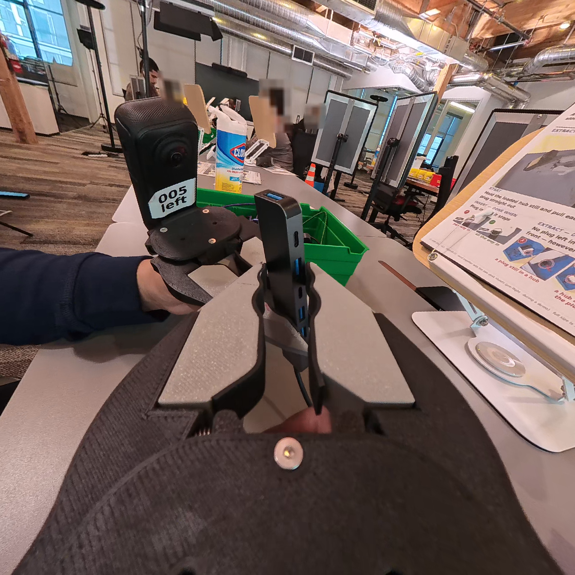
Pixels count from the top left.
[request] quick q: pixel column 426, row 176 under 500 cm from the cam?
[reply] yep
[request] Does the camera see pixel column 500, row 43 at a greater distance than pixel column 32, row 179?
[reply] yep
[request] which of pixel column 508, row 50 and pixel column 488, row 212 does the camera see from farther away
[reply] The more distant is pixel column 508, row 50.
